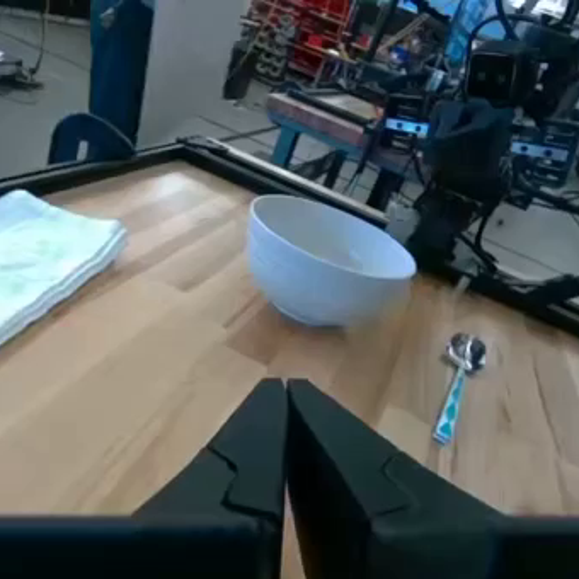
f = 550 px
(1) Should the hand be moved left or right to match up with the spoon at (x=465, y=355)?
Solution: The spoon at (x=465, y=355)? right.
(2) Along the tool's pointing axis, how far past the tip is the spoon at (x=465, y=355)?
Solution: 37.3 centimetres along the approach axis.
